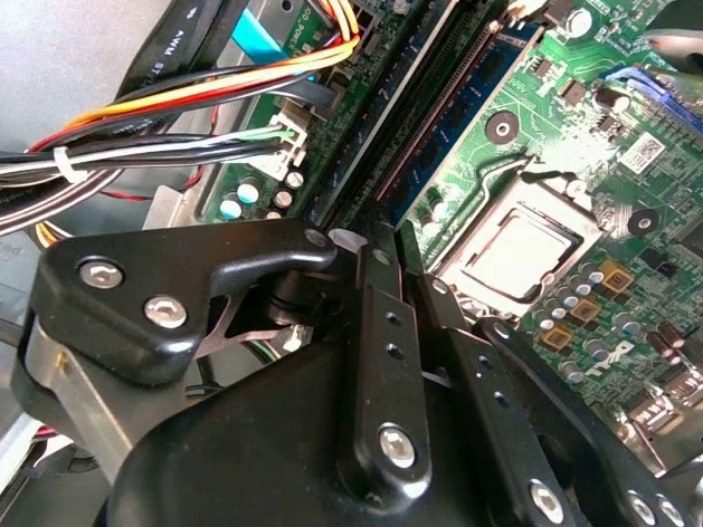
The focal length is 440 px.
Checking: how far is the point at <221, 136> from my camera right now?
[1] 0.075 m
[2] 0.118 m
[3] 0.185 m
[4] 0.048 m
2
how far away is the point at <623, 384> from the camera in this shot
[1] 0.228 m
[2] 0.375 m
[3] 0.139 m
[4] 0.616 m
1
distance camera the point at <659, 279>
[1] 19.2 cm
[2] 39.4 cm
1
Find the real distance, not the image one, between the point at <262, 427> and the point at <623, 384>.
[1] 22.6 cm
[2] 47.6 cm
1
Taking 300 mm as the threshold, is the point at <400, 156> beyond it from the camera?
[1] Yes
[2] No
2
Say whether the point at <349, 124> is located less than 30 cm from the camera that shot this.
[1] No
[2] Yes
2
